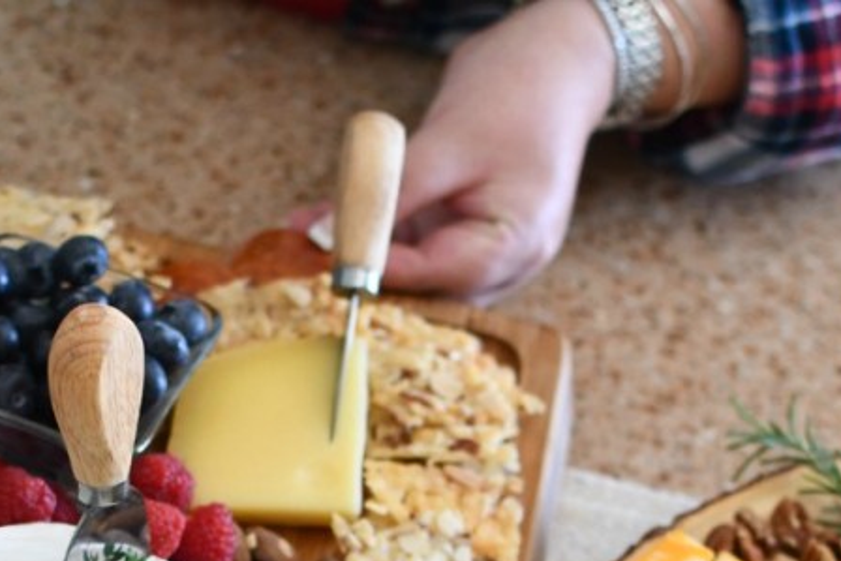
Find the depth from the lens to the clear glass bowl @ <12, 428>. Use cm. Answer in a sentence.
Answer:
The estimated depth of the clear glass bowl @ <12, 428> from the camera is 89.3 cm.
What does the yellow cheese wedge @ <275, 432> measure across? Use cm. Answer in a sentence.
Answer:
A gripper closing on the yellow cheese wedge @ <275, 432> needs an opening of about 6.5 cm.
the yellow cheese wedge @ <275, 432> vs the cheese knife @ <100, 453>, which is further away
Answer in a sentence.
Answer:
Comparing how far the yellow cheese wedge @ <275, 432> and the cheese knife @ <100, 453> are from the camera, the farther is the yellow cheese wedge.
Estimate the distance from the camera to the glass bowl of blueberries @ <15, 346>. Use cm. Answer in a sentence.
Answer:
Measured from the camera, the glass bowl of blueberries @ <15, 346> is 89.5 cm away.
